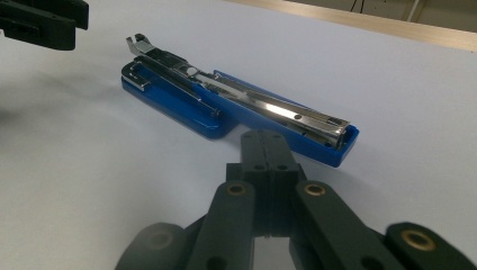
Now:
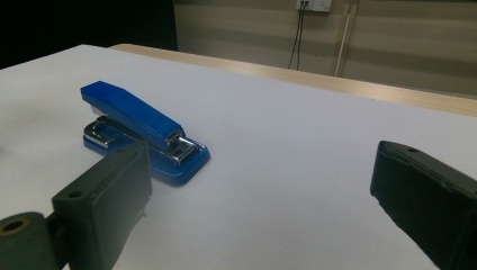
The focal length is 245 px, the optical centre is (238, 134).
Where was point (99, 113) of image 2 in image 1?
[136, 53]
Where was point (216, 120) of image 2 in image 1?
[262, 68]
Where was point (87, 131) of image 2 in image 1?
[124, 71]
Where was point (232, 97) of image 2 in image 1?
[283, 42]
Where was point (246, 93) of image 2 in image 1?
[301, 39]
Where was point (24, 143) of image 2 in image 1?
[68, 81]
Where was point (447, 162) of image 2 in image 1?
out of view
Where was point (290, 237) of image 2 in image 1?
hidden
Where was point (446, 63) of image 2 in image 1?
out of view
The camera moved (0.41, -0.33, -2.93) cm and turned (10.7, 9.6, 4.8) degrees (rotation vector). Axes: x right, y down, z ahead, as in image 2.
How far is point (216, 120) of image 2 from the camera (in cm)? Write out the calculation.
In image 1: (262, 68)
Lens distortion: small
Corrected for the turn = (262, 68) rotated by (-10.7, -9.6, -4.8) degrees = (217, 115)
Disparity in y = 115 - 120 = -5 px, too small to triangulate
Depth by eye: about 28.2 cm
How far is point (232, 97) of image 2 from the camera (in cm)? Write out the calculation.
In image 1: (283, 42)
Lens distortion: small
Corrected for the turn = (283, 42) rotated by (-10.7, -9.6, -4.8) degrees = (235, 91)
Disparity in y = 91 - 97 = -6 px, too small to triangulate
Depth by eye: about 32.7 cm
